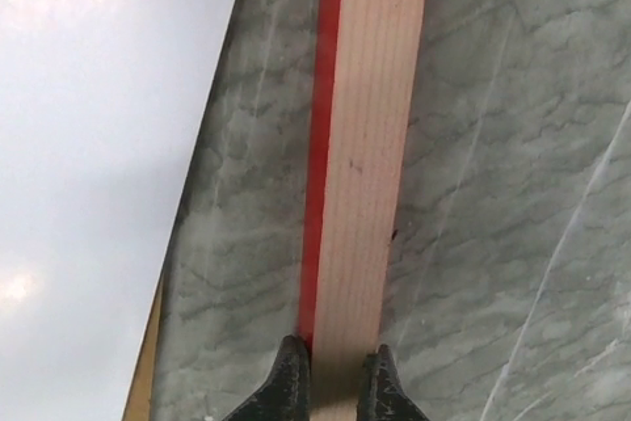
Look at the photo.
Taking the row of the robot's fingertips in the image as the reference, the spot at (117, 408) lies below it.
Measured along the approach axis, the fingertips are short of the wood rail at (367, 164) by 1.2 cm.
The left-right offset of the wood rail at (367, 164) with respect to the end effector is 0.5 cm to the right.
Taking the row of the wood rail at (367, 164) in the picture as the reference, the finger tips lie below it.
